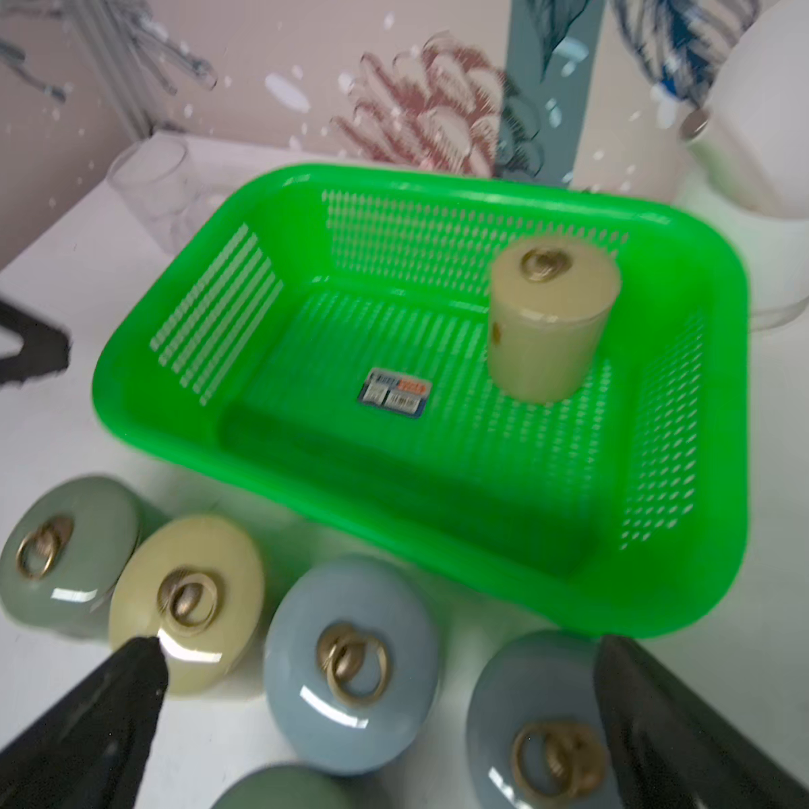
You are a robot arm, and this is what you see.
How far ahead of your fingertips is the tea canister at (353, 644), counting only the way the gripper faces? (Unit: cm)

6.7

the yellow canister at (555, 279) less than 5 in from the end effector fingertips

No.

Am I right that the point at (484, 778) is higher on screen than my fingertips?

No.

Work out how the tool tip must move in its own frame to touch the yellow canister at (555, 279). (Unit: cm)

11.2 to the right, 2.4 up and 22.6 forward

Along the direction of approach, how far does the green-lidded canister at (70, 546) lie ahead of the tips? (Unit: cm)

11.8

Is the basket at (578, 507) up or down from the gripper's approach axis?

down

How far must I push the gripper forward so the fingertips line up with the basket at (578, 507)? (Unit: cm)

18.2

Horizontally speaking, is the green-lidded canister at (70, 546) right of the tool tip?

No.

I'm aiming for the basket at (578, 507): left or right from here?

right

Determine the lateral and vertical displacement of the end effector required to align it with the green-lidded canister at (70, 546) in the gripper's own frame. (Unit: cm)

16.2 to the left and 8.3 down

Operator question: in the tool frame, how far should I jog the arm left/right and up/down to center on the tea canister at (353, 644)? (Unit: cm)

1.0 to the left and 8.4 down

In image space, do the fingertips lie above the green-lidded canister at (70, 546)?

No.

